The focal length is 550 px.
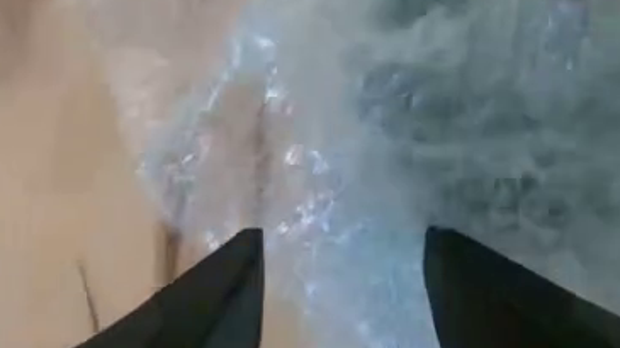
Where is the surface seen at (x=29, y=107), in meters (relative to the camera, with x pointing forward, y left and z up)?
(0.228, 0.118, 0.028)

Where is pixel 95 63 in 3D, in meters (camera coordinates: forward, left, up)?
(0.238, 0.093, 0.048)

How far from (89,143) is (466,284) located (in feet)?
0.599

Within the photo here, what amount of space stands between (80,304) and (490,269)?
168mm

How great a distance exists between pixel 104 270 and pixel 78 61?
3.67 inches

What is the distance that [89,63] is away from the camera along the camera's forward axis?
0.779ft

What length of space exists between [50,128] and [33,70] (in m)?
0.029

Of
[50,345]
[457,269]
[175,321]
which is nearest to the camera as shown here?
[175,321]

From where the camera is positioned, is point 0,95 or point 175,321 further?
point 0,95

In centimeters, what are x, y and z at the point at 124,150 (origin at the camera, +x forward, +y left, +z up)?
(22.5, 7.6, 1.0)

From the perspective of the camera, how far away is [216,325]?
0.064 m

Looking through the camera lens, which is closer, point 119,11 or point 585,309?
point 585,309

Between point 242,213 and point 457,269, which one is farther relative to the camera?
point 242,213

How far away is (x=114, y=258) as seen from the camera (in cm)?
21.0

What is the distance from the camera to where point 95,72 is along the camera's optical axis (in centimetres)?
23.6

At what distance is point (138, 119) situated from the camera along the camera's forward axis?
0.225m

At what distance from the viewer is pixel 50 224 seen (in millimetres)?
212

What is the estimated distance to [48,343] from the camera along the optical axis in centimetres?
19.8

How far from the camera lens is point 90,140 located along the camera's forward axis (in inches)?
8.87

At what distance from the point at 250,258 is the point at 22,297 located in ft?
0.513

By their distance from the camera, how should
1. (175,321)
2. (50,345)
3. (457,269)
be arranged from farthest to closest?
1. (50,345)
2. (457,269)
3. (175,321)

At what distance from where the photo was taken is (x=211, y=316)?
0.066 meters
